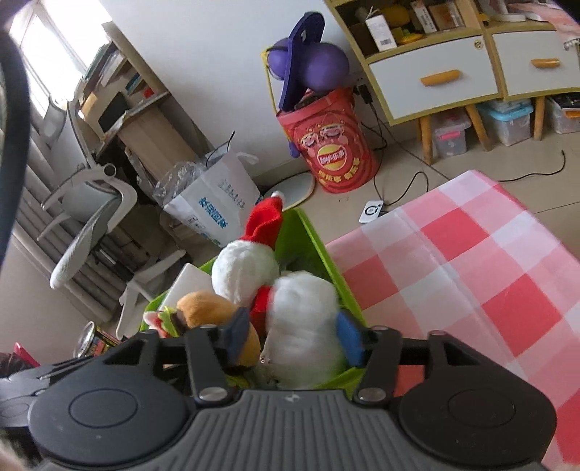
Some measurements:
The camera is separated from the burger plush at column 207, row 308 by 0.155 m.
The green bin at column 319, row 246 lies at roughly 0.230 m from the camera.
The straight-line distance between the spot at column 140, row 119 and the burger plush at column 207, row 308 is 1.197 m.
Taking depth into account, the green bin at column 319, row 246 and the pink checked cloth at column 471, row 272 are 0.139 m apart.
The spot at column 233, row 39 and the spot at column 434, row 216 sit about 0.993 m from each other.
